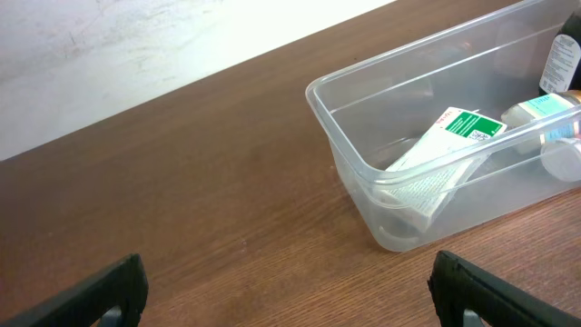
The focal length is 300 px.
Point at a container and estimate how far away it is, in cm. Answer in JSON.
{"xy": [470, 68], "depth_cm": 27.8}
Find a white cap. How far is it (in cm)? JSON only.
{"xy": [561, 150], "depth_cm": 18.6}
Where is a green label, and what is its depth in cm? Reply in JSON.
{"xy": [475, 127], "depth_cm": 25.6}
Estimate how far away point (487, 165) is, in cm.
17.6
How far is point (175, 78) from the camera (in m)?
0.557
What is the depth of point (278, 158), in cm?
34.3
